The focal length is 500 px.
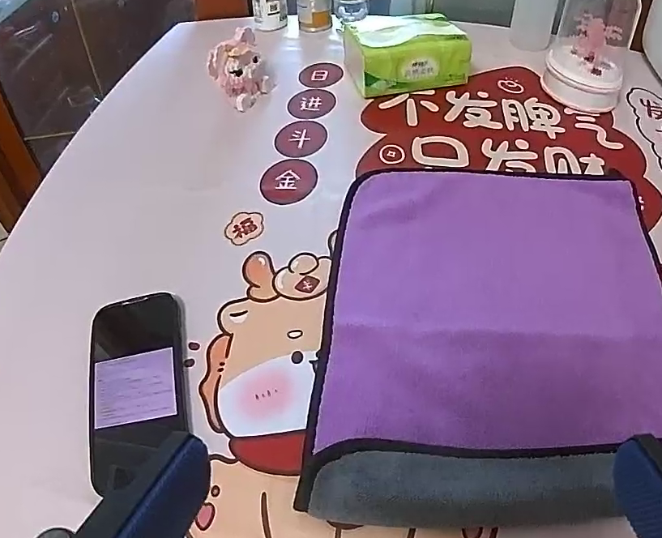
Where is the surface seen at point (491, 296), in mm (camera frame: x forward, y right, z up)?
(379, 126, -21)

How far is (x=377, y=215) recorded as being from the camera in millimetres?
438

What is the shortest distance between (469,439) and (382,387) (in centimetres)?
7.0

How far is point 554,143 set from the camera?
50.3 cm

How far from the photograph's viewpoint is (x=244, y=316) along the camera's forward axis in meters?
0.390

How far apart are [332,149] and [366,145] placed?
3.6cm

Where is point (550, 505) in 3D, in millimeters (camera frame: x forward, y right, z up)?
(266, 134, -149)

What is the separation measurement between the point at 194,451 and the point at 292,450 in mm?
229

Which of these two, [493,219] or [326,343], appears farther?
[493,219]

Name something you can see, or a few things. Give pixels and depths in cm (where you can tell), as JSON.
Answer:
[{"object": "pink toy", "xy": [244, 70], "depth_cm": 54.0}, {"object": "glass dome", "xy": [592, 42]}, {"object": "black phone", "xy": [138, 390], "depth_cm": 34.5}, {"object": "green tissue pack", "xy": [414, 54], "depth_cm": 52.8}, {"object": "purple towel", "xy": [503, 309], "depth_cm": 37.0}]

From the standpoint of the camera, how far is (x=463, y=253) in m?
0.406

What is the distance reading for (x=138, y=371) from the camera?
1.164 feet

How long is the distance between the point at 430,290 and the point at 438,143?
0.640 ft

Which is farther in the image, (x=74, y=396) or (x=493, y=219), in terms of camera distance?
(x=493, y=219)

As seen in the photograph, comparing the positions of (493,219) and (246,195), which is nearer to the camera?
(493,219)

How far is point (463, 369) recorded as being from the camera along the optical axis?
0.342 m

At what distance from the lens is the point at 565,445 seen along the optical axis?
29.8 cm

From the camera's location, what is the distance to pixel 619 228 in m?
0.413
